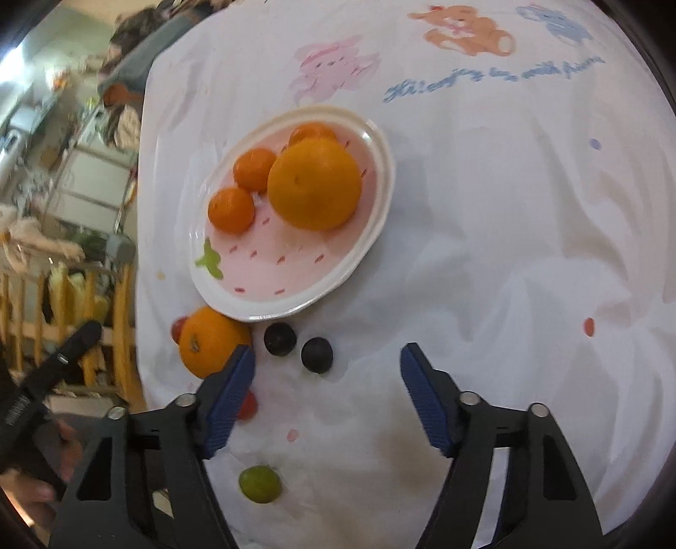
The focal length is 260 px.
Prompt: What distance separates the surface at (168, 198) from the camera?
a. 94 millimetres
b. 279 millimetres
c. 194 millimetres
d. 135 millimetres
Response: b

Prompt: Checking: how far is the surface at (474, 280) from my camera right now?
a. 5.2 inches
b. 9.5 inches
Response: a

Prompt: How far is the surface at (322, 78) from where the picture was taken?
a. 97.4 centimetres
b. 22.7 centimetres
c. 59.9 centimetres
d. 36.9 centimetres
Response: b

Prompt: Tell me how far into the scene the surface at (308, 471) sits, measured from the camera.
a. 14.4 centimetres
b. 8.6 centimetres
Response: a

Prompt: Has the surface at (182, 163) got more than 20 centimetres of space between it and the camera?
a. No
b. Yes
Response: b

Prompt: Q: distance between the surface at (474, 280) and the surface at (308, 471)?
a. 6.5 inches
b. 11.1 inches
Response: a

